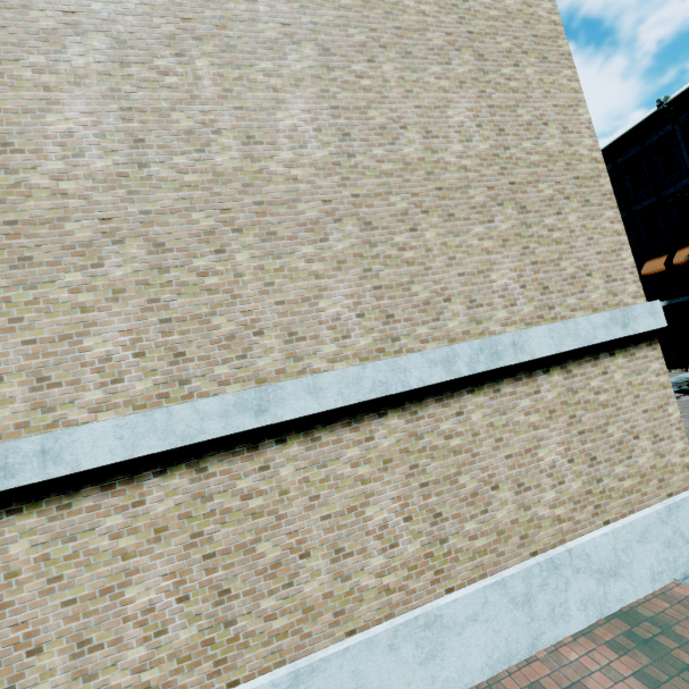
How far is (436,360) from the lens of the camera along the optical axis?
13.8 feet

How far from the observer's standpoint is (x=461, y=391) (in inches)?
171

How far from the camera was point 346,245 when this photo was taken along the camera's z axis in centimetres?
426

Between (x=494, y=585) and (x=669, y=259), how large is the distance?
2405cm

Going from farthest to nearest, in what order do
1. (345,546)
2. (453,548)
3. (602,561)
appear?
(602,561) > (453,548) > (345,546)

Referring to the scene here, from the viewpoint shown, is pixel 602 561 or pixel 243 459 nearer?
pixel 243 459

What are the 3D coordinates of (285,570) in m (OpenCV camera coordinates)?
(-0.58, 2.24, 3.56)

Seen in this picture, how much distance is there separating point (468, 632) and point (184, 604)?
291cm

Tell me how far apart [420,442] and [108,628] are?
337 centimetres

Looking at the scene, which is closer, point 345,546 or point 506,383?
point 345,546

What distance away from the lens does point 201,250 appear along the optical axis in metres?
3.84

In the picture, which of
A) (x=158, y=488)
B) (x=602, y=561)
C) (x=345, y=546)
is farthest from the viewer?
(x=602, y=561)

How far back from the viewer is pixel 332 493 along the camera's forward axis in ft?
12.4

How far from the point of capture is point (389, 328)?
167 inches

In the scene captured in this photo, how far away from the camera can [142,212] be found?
3.75 metres

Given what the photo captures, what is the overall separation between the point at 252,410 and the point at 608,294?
5114mm

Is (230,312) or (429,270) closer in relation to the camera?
(230,312)

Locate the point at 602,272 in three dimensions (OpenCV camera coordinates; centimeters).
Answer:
(368, -102, 520)

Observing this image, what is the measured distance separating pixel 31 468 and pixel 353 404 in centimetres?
295

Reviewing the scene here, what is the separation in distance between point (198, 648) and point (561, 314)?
5.56 meters

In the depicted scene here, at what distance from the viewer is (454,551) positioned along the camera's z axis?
4.02 metres

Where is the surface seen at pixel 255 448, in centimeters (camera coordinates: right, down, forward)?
(-90, 106, 367)

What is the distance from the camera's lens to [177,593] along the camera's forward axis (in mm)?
3307
